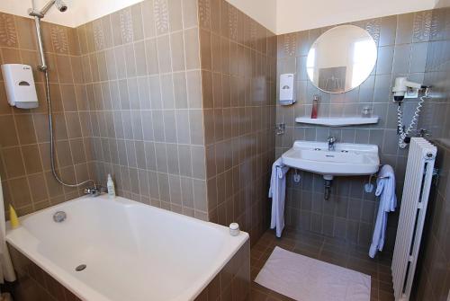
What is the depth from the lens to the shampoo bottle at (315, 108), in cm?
199.8
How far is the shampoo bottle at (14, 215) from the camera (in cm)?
151.0
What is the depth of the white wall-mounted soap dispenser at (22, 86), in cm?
147.1
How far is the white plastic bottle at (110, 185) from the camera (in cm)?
187.5
